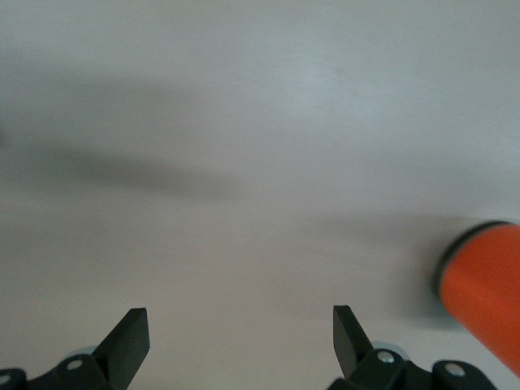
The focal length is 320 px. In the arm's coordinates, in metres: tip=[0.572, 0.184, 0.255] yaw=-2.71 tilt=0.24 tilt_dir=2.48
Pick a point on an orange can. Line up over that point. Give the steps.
Orange can: at (477, 280)
Where the gripper would land: (228, 178)
Error right in the picture ~ 0.333 m
Error up in the picture ~ -0.142 m
Picture right, in the arm's axes = (cos(yaw), sin(yaw)) = (cos(-2.71), sin(-2.71)) = (-0.908, -0.418)
Picture up, in the arm's axes = (-sin(yaw), cos(yaw)) = (0.418, -0.908)
Move = error right * picture right + error up * picture up = 0.333 * (-0.908, -0.418) + (-0.142) * (0.418, -0.908) = (-0.362, -0.010) m
New position = tip + move = (0.572, 0.184) + (-0.362, -0.010) = (0.210, 0.174) m
Distance to move = sqrt((-0.362)**2 + (-0.010)**2) = 0.362 m
Lined up before the move (within 0.02 m)? 0.362 >= 0.02, so no
